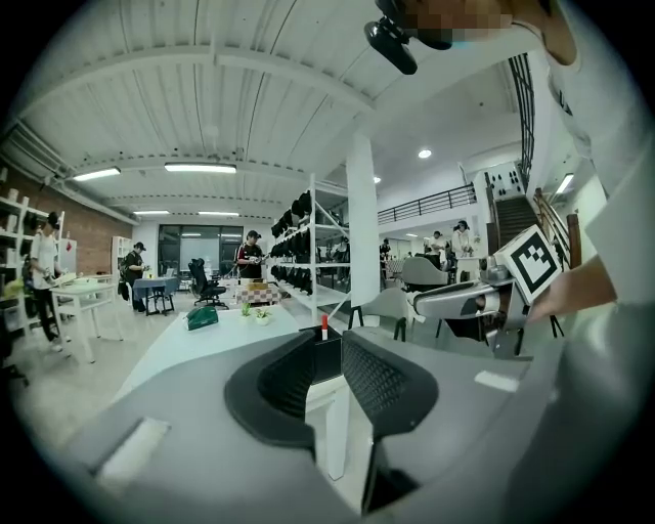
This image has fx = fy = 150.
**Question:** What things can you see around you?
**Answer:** People, tables, chairs, shelves, a white pillar, ceiling lights, a staircase, a railing and black gripper fingers.

**Question:** How far away from the viewer does the point at (325, 361) sit in feet?
**Answer:** ~1.1 feet

**Question:** Which has the lower depth value, pixel (355, 276) or pixel (320, 292)?
**Answer:** Pixel (355, 276)

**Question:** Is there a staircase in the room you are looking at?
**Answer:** Yes, there is a staircase on the right side of the room.

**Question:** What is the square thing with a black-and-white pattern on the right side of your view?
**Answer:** It is a square marker board with a blocky black-and-white code printed on it.

